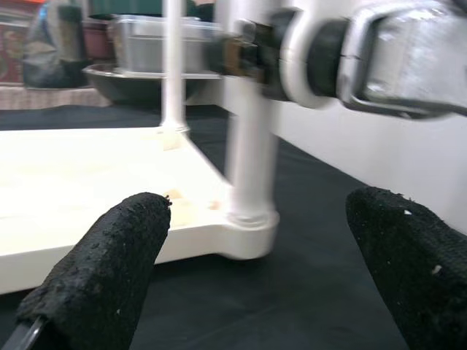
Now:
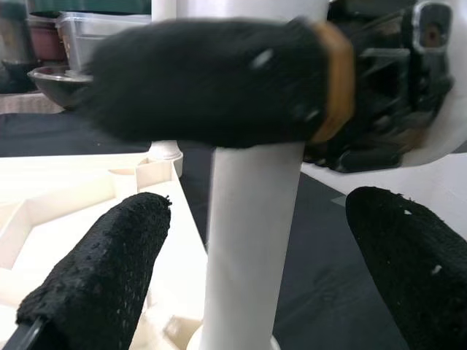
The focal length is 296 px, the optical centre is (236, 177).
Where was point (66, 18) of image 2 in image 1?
[120, 20]
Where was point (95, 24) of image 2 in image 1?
[147, 25]
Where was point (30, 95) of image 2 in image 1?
[81, 90]
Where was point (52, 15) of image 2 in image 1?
[106, 18]
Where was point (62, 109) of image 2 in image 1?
[110, 102]
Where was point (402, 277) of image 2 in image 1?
on the gripper
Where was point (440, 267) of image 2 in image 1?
on the gripper
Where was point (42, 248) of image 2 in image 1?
hidden
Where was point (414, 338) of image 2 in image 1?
on the gripper
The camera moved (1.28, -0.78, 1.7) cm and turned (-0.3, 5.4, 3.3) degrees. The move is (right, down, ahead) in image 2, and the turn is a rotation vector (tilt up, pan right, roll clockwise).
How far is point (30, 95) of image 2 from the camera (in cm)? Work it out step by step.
Match in image 1: (81, 90)
Lens distortion: small
Corrected for the turn = (81, 90) rotated by (0.3, -5.4, -3.3) degrees = (38, 94)
Shift in x = 38 − 30 = 8 px, too small to triangulate
Depth ≈ 80.2 cm
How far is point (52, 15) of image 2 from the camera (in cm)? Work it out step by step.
Match in image 1: (106, 18)
Lens distortion: small
Corrected for the turn = (106, 18) rotated by (0.3, -5.4, -3.3) degrees = (61, 17)
Shift in x = 61 − 52 = 9 px, too small to triangulate
Depth ≈ 68.2 cm
